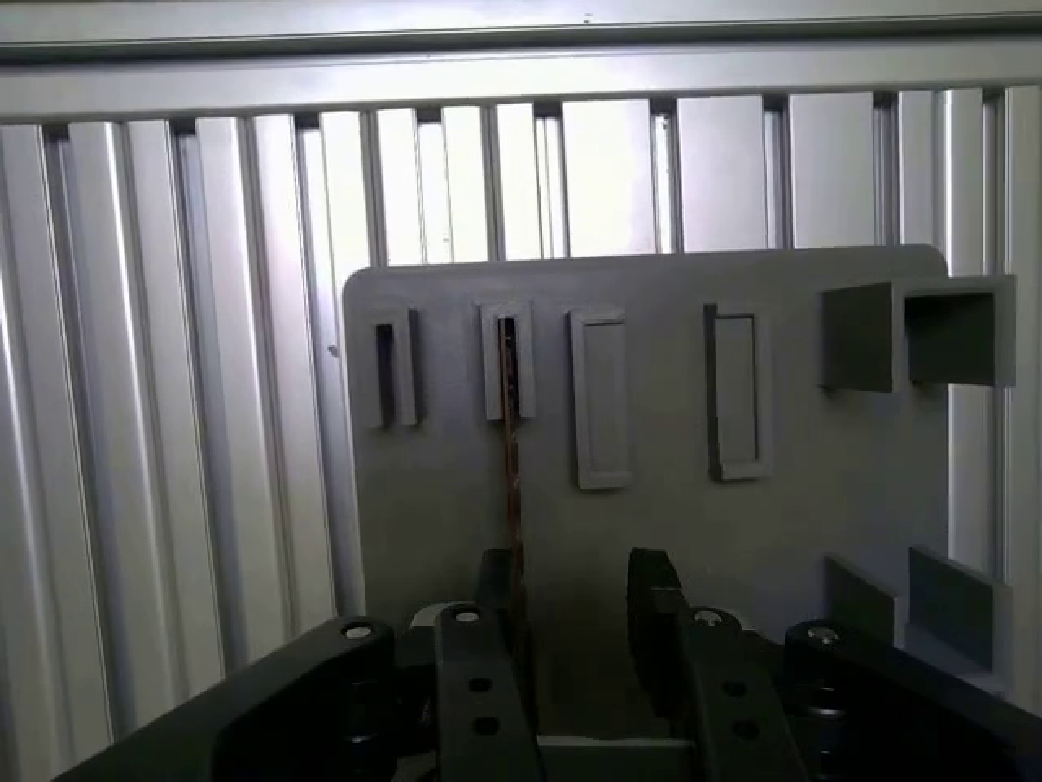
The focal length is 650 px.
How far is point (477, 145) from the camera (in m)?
0.214
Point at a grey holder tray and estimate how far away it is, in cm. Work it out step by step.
Position in the image: (700, 427)
Edges: (360, 508), (946, 480)
Size in pixels = sqrt((946 - 360)^2 + (508 - 480)^2) = 587 px
Real size ≈ 20.5 cm
Depth = focal length * real size / size in pixels = 650 * 20.5 / 587 = 22.7 cm
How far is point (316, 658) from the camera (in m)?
0.096
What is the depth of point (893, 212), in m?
0.226
